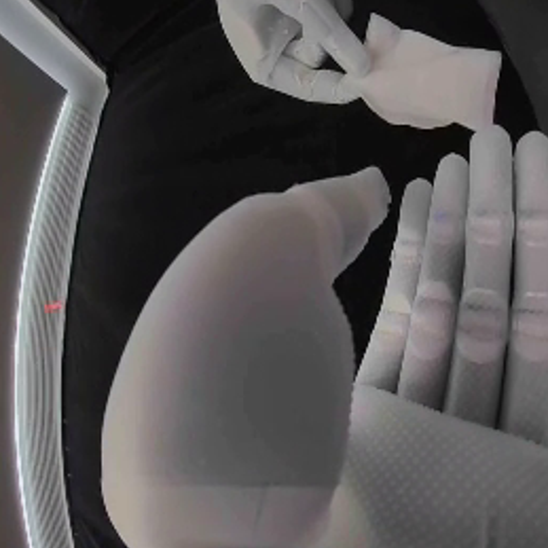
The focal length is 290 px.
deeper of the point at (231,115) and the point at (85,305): the point at (85,305)
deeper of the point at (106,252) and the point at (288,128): the point at (106,252)
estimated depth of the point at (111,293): 95.3 cm
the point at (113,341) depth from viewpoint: 90.9 cm
